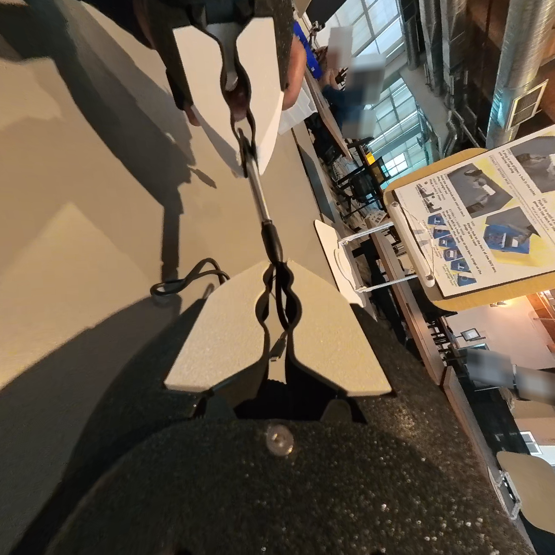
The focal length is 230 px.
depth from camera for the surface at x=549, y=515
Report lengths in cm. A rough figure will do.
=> 117 centimetres
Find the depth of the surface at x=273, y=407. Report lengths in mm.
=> 230 millimetres
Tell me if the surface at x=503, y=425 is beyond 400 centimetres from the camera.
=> nope
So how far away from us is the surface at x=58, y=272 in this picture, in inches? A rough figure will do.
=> 5 inches
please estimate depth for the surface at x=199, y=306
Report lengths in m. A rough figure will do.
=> 0.09 metres
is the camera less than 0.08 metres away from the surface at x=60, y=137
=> nope
